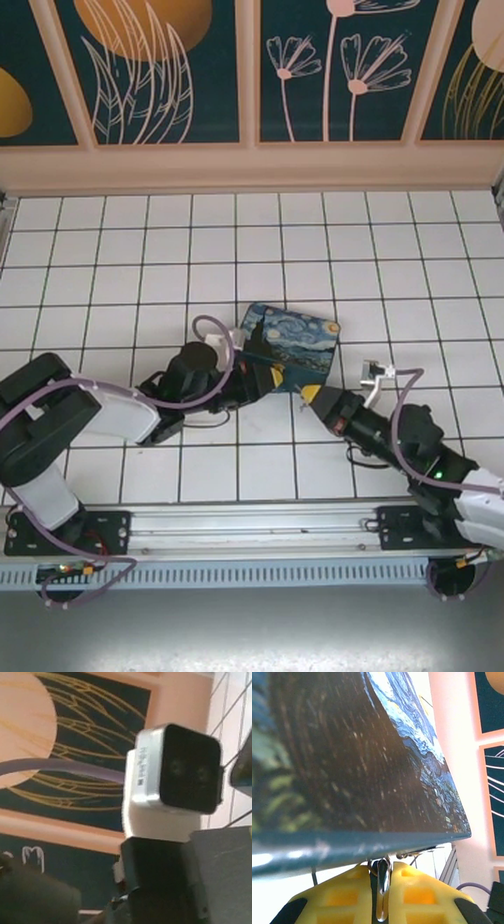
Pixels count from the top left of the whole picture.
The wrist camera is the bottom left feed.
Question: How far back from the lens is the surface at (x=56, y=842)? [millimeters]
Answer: 791 millimeters

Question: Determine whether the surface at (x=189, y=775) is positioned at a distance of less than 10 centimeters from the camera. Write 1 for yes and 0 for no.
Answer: 0

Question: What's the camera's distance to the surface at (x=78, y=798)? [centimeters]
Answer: 81.9 centimeters

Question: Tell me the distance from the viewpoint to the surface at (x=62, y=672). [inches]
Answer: 34.8 inches

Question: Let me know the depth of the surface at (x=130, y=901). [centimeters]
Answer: 17.2 centimeters

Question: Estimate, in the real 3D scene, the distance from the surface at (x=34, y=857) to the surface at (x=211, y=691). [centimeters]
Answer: 45.2 centimeters

